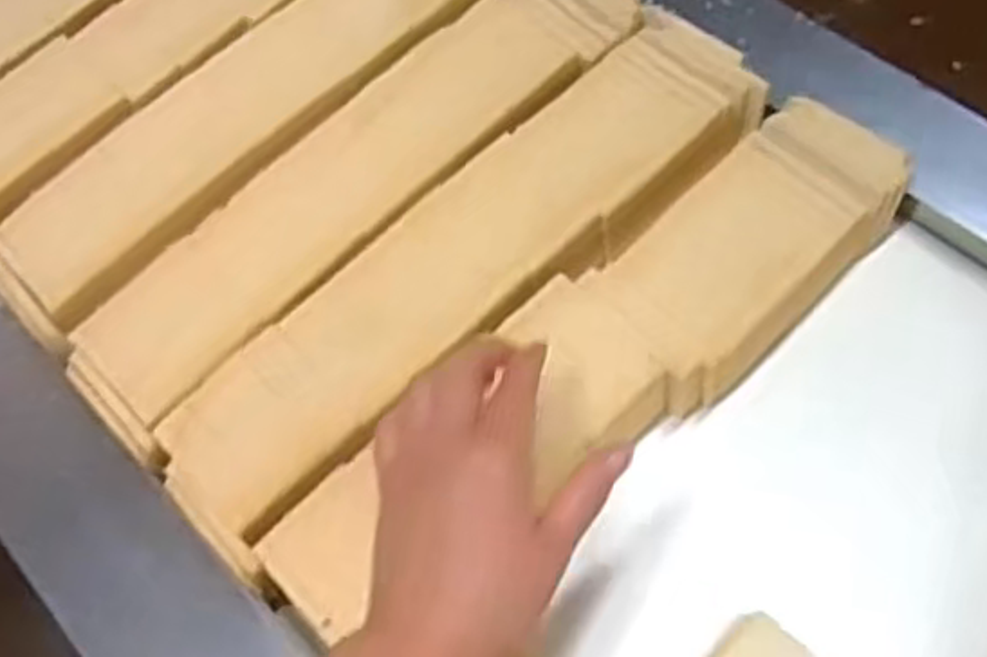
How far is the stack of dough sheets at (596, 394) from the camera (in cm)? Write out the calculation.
Edges: (287, 601), (893, 147)
True size ≈ 37.7 cm
Apparent size = sqrt((893 - 287)^2 + (601 - 147)^2) = 757 px
Focal length ≈ 1140 px
Distance = focal length * true size / apparent size = 1140 * 37.7 / 757 = 56.8 cm
